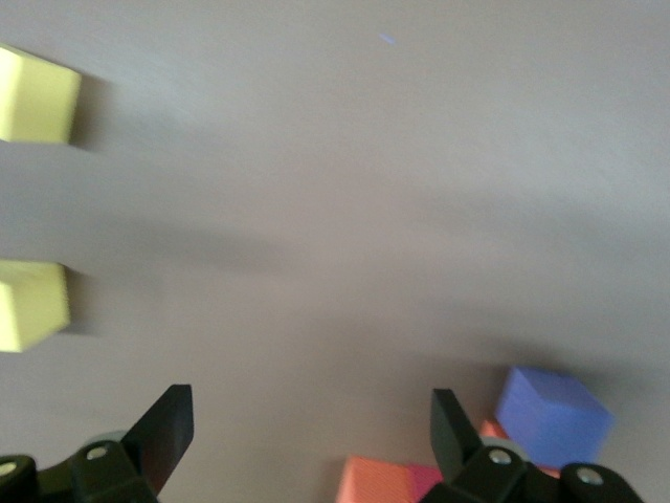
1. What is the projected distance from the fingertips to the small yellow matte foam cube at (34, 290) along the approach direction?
Around 17.3 cm.
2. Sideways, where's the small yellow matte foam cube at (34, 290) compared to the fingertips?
Left 24.4 cm.
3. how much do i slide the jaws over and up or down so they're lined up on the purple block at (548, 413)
Right 17.9 cm; down 7.8 cm.
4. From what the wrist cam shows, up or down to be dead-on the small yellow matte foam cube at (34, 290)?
Up.
